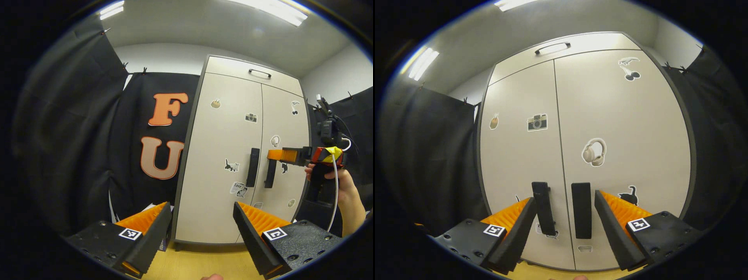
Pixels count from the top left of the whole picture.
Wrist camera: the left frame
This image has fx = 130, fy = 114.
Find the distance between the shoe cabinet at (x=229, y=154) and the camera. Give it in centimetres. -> ~41.8 centimetres
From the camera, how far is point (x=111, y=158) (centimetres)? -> ~83.2 centimetres
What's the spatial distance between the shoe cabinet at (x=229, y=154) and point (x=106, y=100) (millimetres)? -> ~870 millimetres
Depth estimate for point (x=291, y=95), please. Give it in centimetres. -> ~41.7 centimetres
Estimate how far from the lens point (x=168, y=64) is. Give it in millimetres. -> ~1513 millimetres
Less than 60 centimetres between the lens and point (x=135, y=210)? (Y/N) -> N
